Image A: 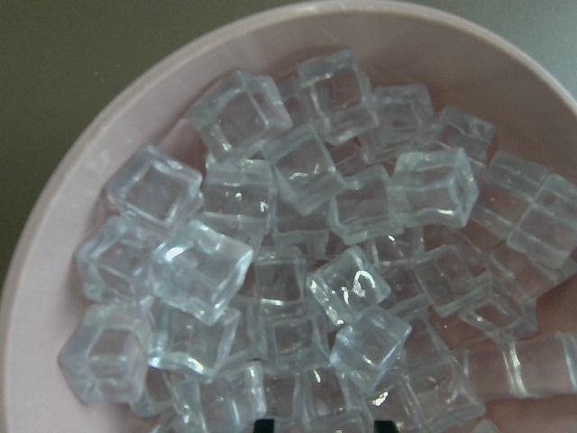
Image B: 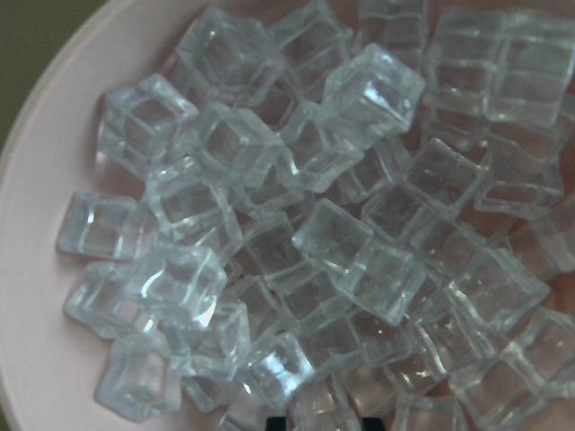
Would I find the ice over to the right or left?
left
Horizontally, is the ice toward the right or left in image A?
left
